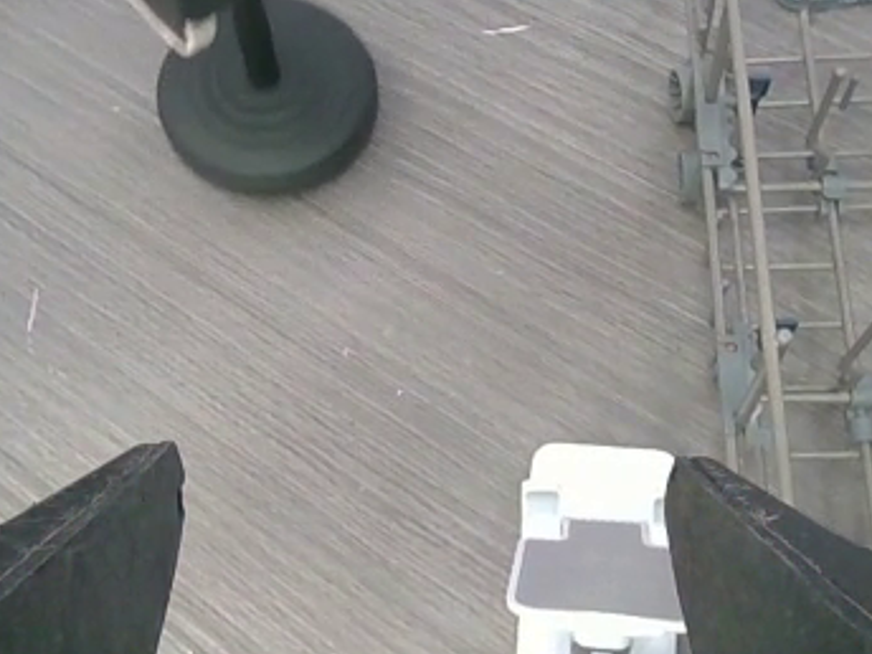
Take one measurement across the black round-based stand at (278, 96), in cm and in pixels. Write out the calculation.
True size ≈ 11.2 cm
Edge pixels: (192, 168), (354, 34)
Apparent size = √((354 - 192)² + (168 - 34)²) = 210 px
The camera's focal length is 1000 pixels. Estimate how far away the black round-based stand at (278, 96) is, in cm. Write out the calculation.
Depth = focal length × true size / apparent size = 1000 × 11.2 / 210 = 53.3 cm
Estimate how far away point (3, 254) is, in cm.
52.7
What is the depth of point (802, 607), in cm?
9.5
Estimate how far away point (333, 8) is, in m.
0.561
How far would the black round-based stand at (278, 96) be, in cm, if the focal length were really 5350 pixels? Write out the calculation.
Depth = focal length × true size / apparent size = 5350 × 11.2 / 210 = 285.3 cm
